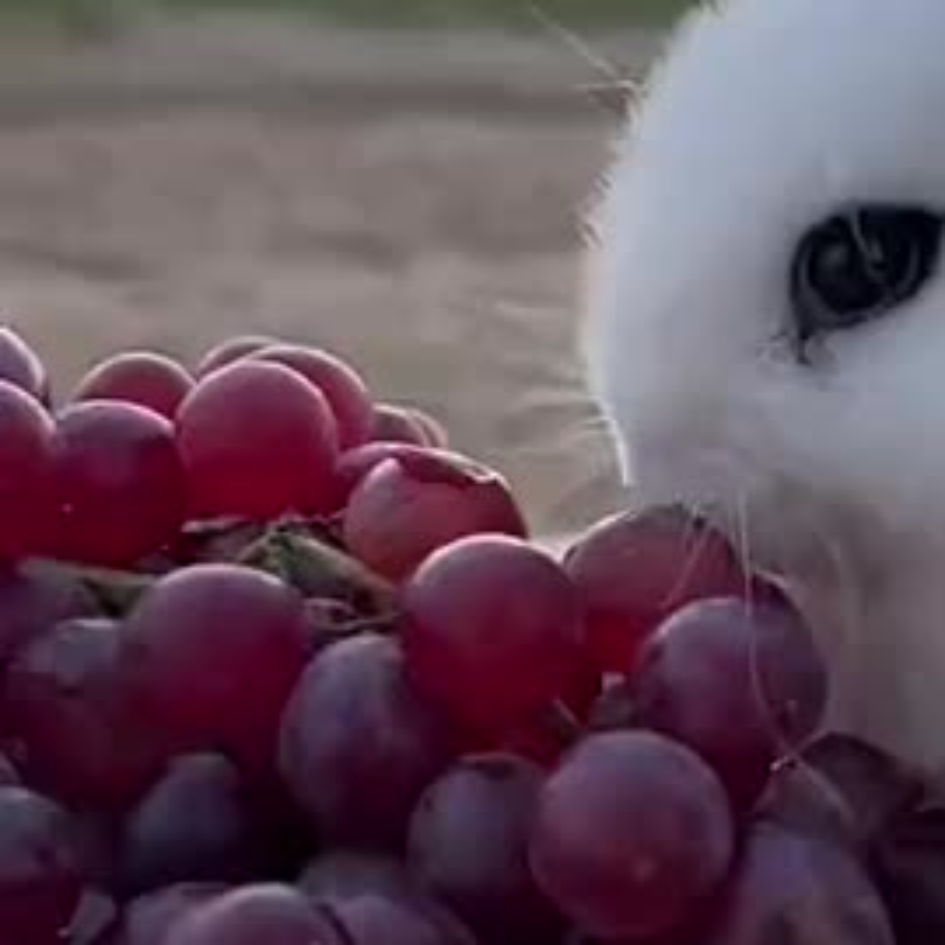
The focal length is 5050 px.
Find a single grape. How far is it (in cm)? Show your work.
Position in the image: (362, 743)
Edge pixels: (355, 638), (365, 845)
Span in the image = √((365 − 355)² + (845 − 638)²) = 207 px
True span ≈ 2.2 cm
Distance from the camera = focal length × true span / span in the image = 5050 × 2.2 / 207 = 53.7 cm
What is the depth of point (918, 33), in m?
0.596
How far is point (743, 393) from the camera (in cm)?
59.8
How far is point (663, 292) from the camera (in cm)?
60.1
